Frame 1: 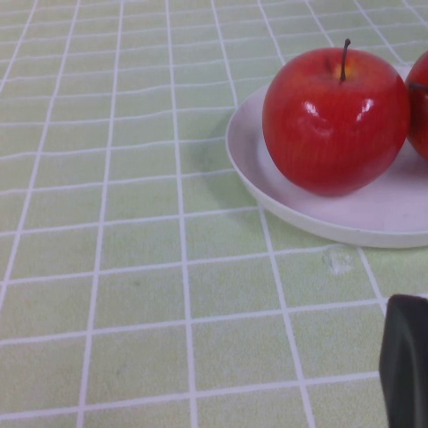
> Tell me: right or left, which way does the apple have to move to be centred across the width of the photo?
Left
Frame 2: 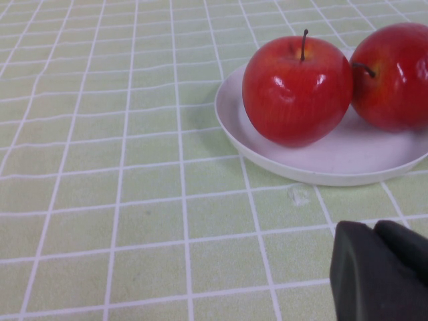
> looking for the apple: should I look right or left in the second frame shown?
Right
